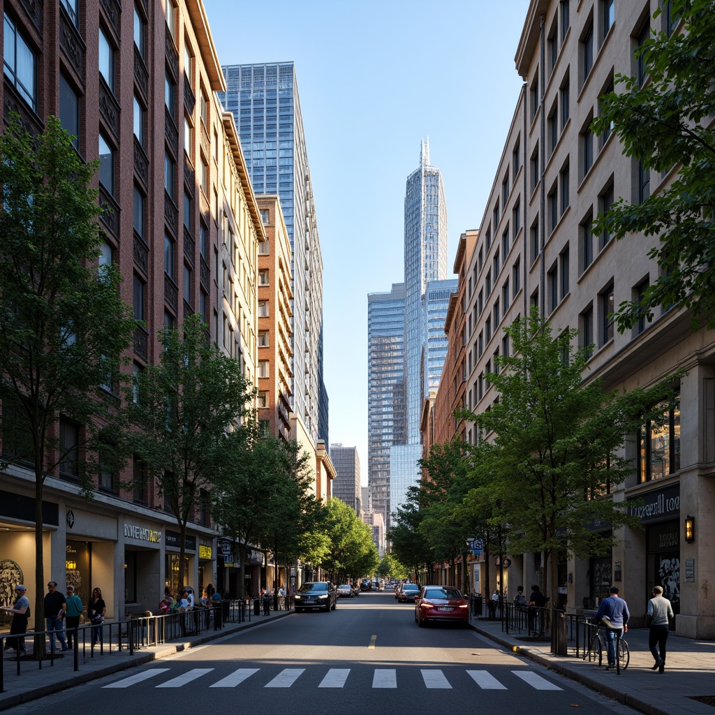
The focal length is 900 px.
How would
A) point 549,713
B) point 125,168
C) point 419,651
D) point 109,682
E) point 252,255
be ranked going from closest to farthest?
point 549,713 → point 109,682 → point 419,651 → point 125,168 → point 252,255

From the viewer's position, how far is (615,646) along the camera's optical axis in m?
16.8

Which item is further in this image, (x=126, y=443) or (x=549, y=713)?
(x=126, y=443)

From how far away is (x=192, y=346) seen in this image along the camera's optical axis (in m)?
30.6

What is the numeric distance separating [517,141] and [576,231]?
716 inches

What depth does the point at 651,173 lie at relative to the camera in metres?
27.7

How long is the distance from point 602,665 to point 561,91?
2956 cm

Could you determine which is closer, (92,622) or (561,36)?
(92,622)

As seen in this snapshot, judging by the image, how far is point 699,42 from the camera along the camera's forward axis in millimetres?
10336

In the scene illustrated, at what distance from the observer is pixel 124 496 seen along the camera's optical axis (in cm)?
3331

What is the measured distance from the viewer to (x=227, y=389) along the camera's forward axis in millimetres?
30000

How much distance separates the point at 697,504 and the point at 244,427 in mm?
15503

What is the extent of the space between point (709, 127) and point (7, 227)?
16.4 metres

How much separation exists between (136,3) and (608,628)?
102 ft

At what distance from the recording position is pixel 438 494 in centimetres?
5638

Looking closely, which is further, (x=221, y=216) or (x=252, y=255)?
(x=252, y=255)

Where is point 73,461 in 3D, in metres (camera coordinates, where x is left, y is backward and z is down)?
(6.17, -19.61, 2.27)

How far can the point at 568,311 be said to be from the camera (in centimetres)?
3759

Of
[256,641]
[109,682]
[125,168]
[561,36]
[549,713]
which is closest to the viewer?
[549,713]

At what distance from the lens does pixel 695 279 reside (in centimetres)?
1155

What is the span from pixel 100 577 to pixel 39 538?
15055 millimetres

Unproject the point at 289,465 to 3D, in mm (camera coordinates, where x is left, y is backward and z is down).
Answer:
(4160, -55094, 6593)

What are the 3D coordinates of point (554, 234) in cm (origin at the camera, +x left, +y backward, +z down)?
(-890, -4069, -553)
